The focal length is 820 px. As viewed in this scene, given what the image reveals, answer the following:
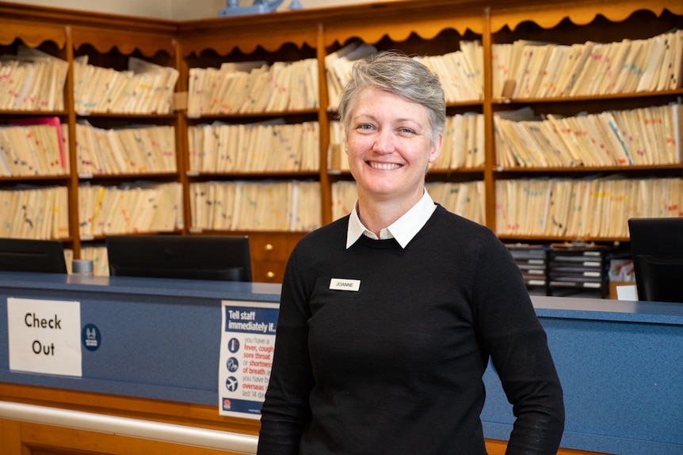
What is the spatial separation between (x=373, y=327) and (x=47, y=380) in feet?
4.52

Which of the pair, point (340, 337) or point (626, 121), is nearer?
point (340, 337)

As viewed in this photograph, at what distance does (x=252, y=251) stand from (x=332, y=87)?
1.14 meters

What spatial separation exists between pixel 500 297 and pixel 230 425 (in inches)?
41.8

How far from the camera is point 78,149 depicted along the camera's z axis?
475 cm

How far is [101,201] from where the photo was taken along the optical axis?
4906mm

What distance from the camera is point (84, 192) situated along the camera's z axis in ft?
15.8

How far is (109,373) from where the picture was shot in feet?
7.32

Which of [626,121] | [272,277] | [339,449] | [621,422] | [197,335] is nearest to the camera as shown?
[339,449]

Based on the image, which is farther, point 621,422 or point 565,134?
point 565,134

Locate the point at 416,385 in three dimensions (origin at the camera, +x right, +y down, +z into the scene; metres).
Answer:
(0.11, 0.24, 1.24)

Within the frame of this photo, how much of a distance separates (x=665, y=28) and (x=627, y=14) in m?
0.35

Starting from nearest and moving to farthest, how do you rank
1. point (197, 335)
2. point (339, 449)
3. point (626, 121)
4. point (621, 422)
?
point (339, 449) → point (621, 422) → point (197, 335) → point (626, 121)

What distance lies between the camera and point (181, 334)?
214cm

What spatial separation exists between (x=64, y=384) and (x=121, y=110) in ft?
9.80

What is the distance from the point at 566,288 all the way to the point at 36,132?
2.97m

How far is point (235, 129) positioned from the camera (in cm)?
505

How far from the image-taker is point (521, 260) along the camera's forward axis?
13.3 feet

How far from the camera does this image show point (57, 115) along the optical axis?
4.71 metres

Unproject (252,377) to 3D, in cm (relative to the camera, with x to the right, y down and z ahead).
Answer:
(-22, 37, 202)

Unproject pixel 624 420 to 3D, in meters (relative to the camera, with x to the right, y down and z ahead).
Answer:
(0.58, 0.39, 1.66)

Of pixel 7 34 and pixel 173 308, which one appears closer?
pixel 173 308

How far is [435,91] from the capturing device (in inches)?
52.3
